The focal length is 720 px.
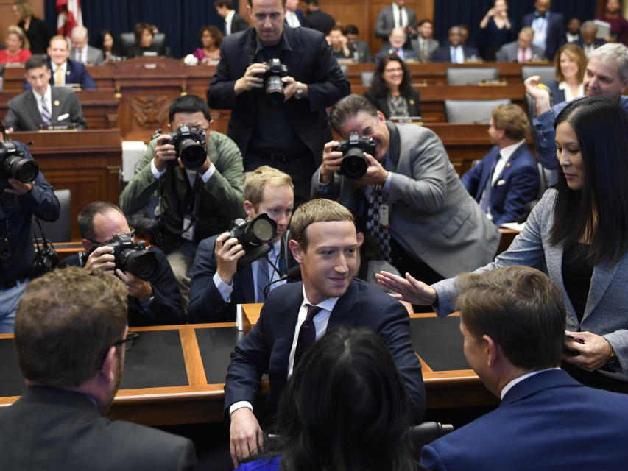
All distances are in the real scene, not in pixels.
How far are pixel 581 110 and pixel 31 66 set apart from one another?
3.88 metres

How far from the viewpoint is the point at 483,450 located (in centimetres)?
116

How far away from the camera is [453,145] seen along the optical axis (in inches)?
197

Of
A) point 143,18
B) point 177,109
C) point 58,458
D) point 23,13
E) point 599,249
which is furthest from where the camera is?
point 143,18

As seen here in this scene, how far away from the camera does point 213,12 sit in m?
10.0

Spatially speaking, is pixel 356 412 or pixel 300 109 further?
pixel 300 109

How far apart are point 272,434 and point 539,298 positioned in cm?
62

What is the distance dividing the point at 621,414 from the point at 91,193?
3715 mm

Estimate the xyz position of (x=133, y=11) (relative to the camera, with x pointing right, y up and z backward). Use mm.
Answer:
(-2481, 3084, -9881)

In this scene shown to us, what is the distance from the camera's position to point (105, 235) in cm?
248

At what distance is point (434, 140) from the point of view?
112 inches

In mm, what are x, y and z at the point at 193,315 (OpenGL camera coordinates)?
(-390, -260, -2336)

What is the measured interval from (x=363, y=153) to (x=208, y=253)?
663mm

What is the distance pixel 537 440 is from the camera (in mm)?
1179

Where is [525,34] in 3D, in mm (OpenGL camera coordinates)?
(2361, 2250, -8002)

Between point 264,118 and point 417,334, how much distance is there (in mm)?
1547

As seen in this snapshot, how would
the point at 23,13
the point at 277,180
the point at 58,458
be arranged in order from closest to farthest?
the point at 58,458, the point at 277,180, the point at 23,13

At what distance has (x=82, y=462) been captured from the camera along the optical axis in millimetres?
1034

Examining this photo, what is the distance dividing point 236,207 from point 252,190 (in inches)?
23.2

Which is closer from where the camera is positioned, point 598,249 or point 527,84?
point 598,249

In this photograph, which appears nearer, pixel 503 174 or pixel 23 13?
pixel 503 174

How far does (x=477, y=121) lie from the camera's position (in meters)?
5.41

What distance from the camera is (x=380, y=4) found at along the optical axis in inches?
396
